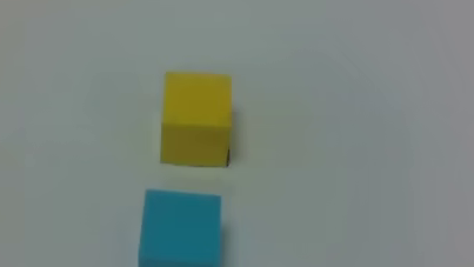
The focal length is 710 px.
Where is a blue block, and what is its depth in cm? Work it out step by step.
Position in the image: (181, 241)
Endpoints: (141, 239), (221, 246)
Apparent size = √((221 − 141)² + (246 − 239)²) = 80 px
Physical size ≈ 4.2 cm
Depth = focal length × physical size / apparent size = 710 × 4.2 / 80 = 37.3 cm
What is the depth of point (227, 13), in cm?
53.2
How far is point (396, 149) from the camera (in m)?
0.461
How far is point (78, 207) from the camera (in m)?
0.418
